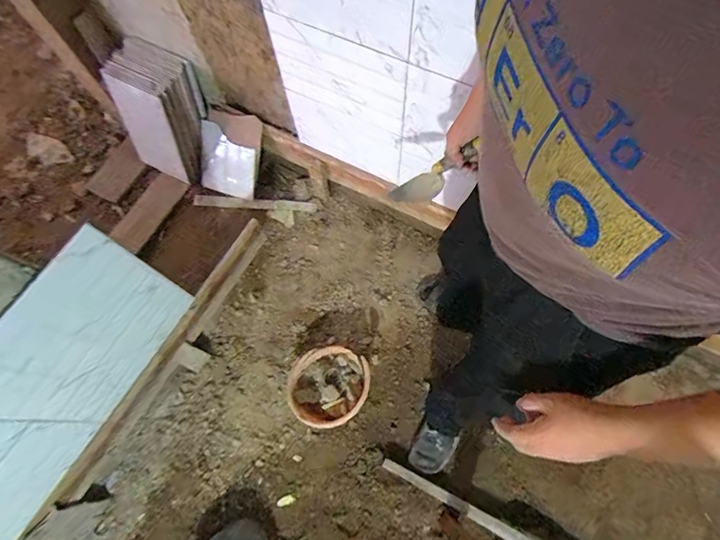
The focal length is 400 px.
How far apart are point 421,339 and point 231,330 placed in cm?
69.5

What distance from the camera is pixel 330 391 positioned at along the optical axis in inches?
49.62

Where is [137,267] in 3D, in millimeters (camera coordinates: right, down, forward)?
(-527, -8, 959)

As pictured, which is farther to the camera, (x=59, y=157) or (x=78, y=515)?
(x=59, y=157)

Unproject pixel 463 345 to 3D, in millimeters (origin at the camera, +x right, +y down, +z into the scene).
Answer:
(353, 257, 1376)

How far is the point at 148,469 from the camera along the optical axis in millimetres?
1348

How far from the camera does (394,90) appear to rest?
0.994 m

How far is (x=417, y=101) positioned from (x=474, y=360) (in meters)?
0.867

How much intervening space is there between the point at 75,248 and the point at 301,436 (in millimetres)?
915

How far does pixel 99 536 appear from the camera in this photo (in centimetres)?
130.4

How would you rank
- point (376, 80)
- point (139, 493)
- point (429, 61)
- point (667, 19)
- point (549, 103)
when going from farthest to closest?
point (139, 493)
point (376, 80)
point (429, 61)
point (549, 103)
point (667, 19)

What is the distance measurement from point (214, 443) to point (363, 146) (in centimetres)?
110.7

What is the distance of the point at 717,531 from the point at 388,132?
1.587 meters

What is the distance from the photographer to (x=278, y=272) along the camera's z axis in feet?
5.159

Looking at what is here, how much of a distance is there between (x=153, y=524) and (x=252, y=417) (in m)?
0.420

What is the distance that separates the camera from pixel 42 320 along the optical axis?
0.787m

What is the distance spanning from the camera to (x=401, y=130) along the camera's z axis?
109.4 cm

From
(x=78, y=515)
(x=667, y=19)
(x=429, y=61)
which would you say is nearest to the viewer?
(x=667, y=19)

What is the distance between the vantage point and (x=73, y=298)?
2.721ft

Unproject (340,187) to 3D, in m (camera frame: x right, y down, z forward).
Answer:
(-0.082, -0.346, 1.676)

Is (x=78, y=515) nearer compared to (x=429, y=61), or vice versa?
(x=429, y=61)

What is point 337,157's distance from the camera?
1.455m
